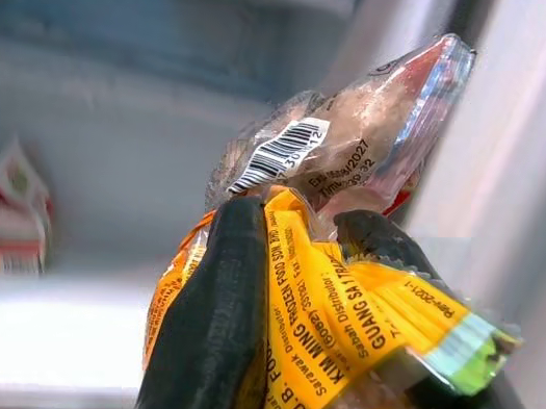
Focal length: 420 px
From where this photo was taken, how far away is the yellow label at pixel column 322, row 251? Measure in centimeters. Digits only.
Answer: 7.3
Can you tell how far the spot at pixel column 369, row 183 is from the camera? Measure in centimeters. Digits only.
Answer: 10.5
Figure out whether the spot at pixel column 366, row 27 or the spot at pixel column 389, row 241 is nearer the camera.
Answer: spot at pixel column 389, row 241
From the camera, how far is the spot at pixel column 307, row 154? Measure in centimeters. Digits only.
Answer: 10.7
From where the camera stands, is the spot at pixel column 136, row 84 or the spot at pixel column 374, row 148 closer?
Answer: spot at pixel column 374, row 148
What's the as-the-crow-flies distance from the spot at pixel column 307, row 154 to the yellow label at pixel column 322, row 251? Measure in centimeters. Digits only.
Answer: 4.0
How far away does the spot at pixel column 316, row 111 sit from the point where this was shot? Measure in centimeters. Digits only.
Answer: 11.1
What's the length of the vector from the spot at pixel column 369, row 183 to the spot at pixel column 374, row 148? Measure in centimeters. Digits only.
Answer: 0.9
